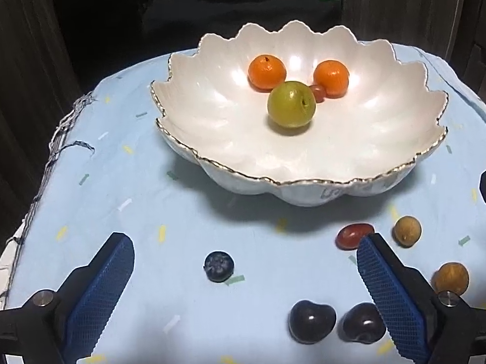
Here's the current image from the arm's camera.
For a vector drawn from the dark cherry at (311, 321) to the blueberry in image coordinates, does its horizontal component point left or right? Return JSON.
Answer:
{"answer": "left"}
If a loop walks image rows from top to bottom, which of the blueberry or the dark cherry at (311, 321) does it hit first? Return JSON.
Answer:
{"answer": "the blueberry"}
The arm nudges the dark cherry at (311, 321) directly toward the blueberry. In which image direction does the dark cherry at (311, 321) move, right or left? Return JSON.
Answer:
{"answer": "left"}
